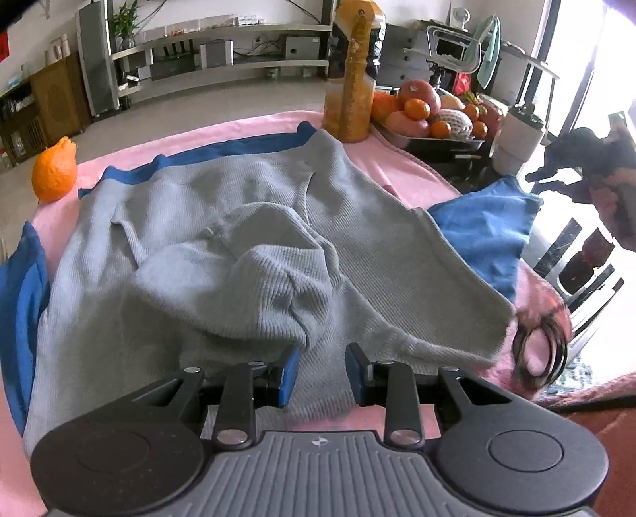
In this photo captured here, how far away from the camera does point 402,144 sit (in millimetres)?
452

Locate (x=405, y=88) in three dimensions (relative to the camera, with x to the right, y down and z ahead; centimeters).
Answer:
(15.3, -35.3, 44.6)

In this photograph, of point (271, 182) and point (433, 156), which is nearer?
point (271, 182)

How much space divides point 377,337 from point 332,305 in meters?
0.046

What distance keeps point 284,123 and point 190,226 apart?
0.314 meters

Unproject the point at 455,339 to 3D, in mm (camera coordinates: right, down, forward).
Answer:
(121, 53, 246)

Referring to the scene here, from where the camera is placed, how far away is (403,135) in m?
0.447

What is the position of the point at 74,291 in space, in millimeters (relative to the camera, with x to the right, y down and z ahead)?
(-265, 11, 235)

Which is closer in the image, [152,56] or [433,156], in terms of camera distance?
[433,156]

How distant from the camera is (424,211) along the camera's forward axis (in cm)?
31.8

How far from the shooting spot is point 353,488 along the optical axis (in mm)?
45

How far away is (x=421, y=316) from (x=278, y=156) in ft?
0.979

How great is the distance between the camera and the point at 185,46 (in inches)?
56.19

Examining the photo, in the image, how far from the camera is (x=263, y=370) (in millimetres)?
99

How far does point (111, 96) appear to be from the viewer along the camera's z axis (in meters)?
1.379

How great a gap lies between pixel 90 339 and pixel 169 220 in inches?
6.49

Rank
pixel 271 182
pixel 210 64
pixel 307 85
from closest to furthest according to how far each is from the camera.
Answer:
pixel 271 182 → pixel 210 64 → pixel 307 85

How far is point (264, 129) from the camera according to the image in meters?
0.484

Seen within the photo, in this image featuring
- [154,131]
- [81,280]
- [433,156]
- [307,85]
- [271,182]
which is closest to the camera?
[81,280]

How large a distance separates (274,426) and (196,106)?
76.97 inches

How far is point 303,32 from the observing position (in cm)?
161.8

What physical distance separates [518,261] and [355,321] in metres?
0.245

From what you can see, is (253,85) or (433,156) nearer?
(433,156)
